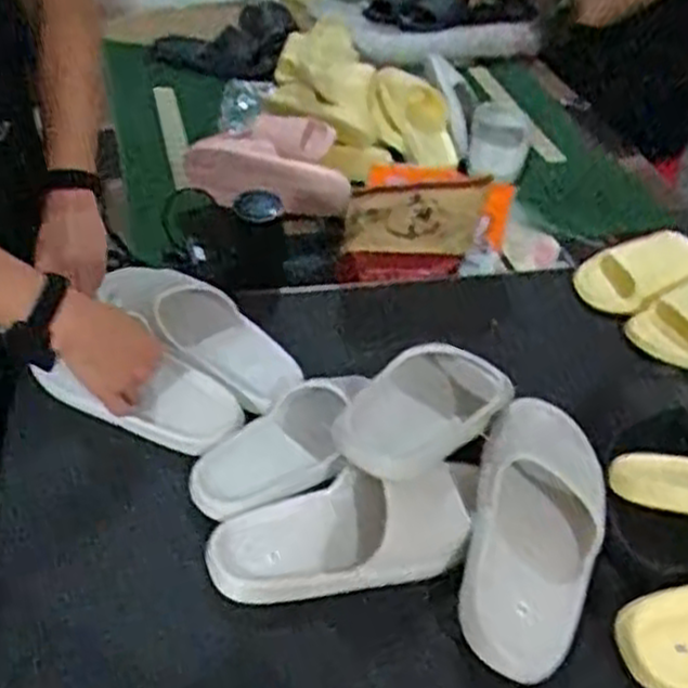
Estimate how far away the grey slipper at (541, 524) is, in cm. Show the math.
Opposite edges: (557, 408), (512, 681)
Real span across the view ≈ 24.2 cm
Span in pixels = √((557 − 512)² + (681 − 408)²) = 277 px
Focal length ≈ 850 px
Depth = focal length × real span ÷ span in pixels = 850 × 24.2 ÷ 277 = 74.3 cm
